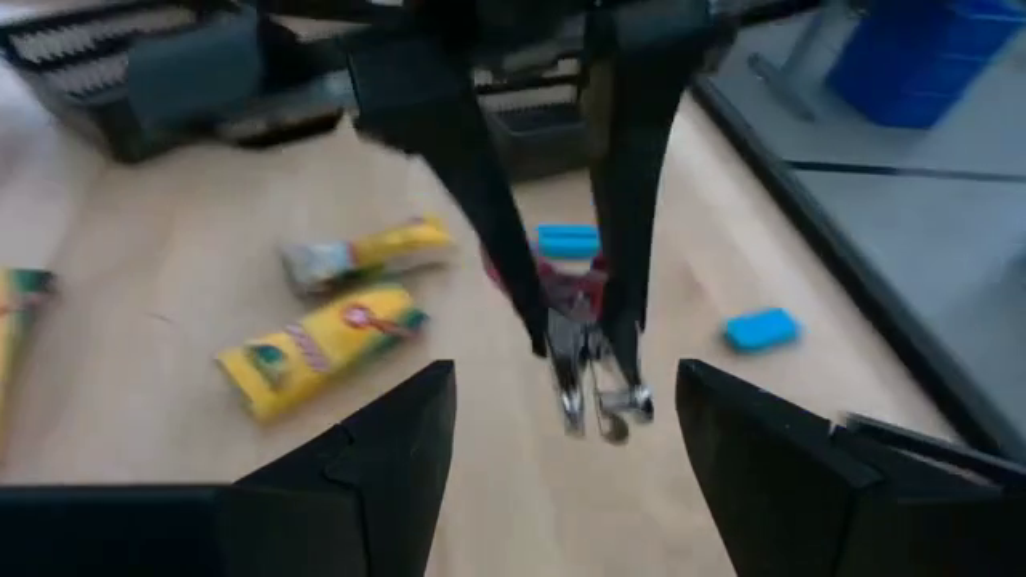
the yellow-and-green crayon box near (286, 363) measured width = 3.2 cm
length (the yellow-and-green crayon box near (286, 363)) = 9.1 cm
